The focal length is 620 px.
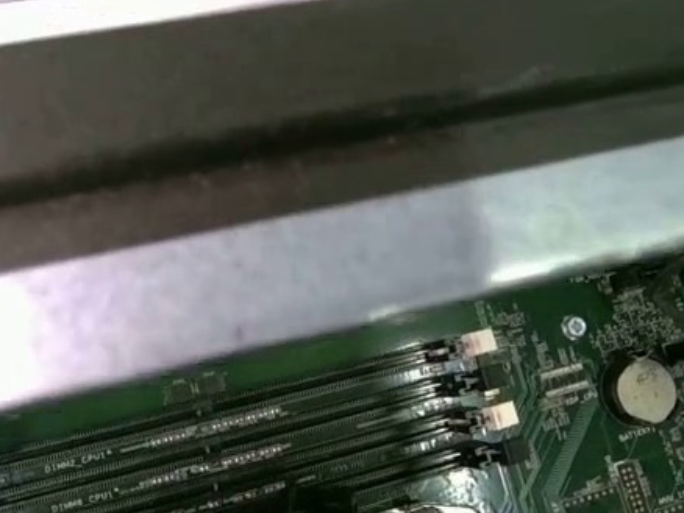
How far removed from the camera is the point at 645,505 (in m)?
0.196

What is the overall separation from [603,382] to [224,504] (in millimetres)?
123

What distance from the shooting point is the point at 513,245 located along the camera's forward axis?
3.6cm

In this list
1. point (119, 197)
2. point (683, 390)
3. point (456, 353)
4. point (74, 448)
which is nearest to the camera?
point (119, 197)

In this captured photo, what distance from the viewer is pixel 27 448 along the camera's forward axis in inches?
6.24

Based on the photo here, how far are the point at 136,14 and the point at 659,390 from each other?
0.215 m

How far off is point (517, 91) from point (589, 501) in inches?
7.38

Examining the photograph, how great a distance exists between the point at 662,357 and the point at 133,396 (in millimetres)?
166

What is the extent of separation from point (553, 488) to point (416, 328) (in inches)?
2.51

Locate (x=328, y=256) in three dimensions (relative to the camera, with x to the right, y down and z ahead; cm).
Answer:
(-0.1, 0.0, 3.4)

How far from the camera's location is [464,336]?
17.9 centimetres

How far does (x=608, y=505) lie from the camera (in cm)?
19.3

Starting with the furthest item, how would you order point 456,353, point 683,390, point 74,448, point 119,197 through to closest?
1. point 683,390
2. point 456,353
3. point 74,448
4. point 119,197

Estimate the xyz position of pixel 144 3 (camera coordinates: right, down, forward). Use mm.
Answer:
(-71, -91, 219)

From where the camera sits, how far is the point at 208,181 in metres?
0.033

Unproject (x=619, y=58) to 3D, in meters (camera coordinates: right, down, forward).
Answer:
(0.017, -0.012, 0.039)

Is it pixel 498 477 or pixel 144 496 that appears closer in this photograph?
pixel 144 496

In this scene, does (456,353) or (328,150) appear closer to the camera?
(328,150)

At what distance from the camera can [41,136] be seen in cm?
3.0

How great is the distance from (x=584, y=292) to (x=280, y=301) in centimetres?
19.4

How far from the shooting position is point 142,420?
16.7cm

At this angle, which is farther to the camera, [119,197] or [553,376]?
[553,376]

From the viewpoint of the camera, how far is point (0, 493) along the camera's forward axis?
0.153 meters
